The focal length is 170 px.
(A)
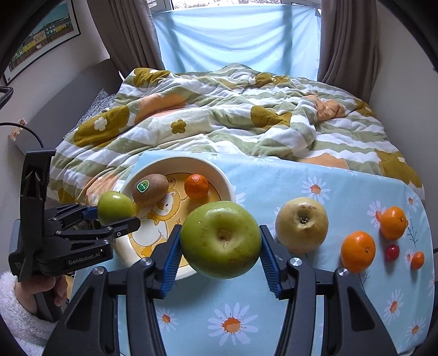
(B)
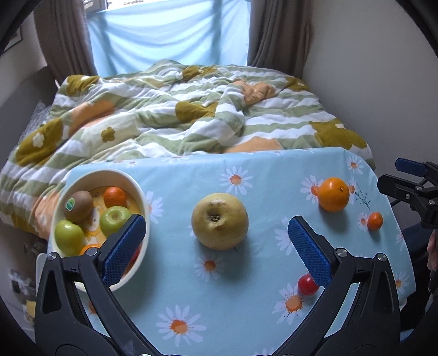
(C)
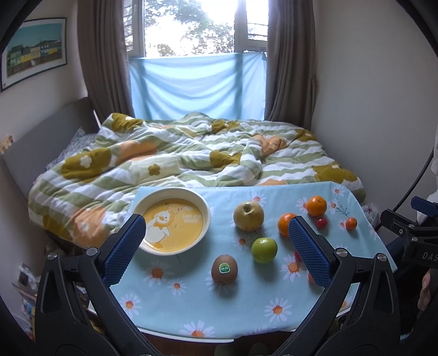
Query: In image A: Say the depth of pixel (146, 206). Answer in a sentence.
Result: That's 248mm.
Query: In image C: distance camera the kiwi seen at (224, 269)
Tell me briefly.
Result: Maybe 265mm.
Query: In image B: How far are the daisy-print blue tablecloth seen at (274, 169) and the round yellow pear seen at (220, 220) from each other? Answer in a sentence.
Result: The distance is about 157mm.
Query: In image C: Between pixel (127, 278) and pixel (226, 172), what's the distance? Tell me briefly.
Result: roughly 572mm
